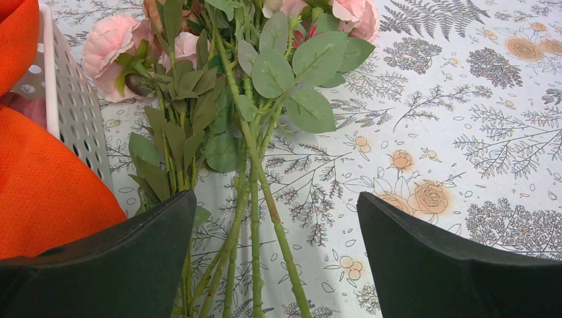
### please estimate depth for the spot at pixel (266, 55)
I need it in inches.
Its depth is about 8 in.

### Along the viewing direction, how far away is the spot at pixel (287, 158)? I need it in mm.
Roughly 242 mm from the viewpoint.

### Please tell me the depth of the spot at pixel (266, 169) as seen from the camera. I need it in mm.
Approximately 235 mm.

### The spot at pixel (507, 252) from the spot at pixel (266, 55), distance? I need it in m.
Around 0.19 m, point to point.

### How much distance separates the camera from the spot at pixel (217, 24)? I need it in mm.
Its depth is about 221 mm.

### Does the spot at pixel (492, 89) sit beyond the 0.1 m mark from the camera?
Yes

